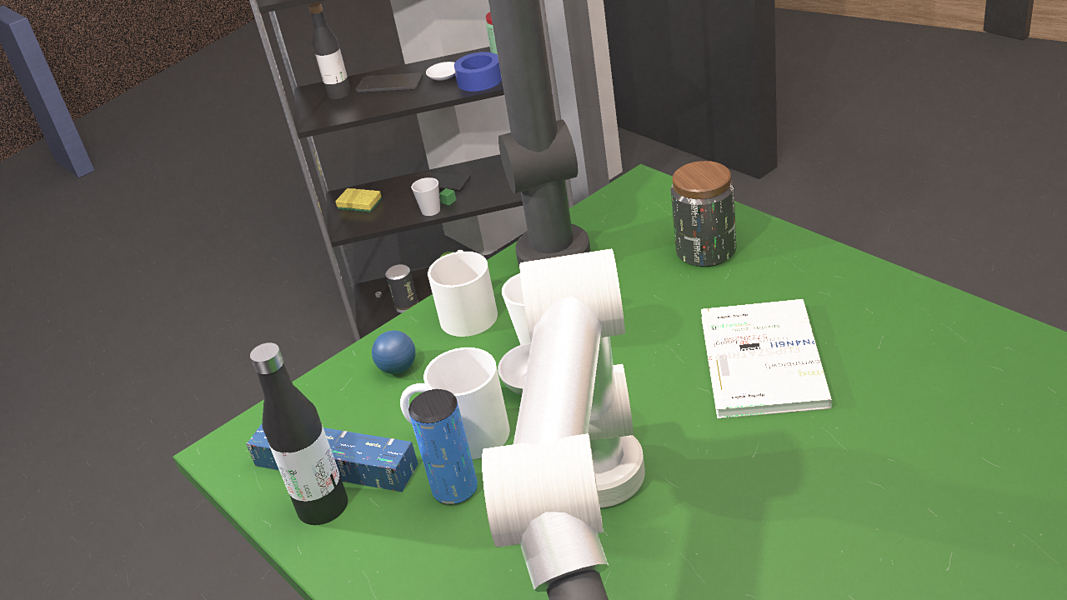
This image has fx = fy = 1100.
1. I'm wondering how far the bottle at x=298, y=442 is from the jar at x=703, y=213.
0.62 m.
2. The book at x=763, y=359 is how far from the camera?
1.34 m.
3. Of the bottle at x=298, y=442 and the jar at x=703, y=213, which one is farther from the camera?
The jar.
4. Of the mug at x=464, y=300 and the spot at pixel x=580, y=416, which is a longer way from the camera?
The mug at x=464, y=300.
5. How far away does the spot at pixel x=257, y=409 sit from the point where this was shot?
1.43 m.
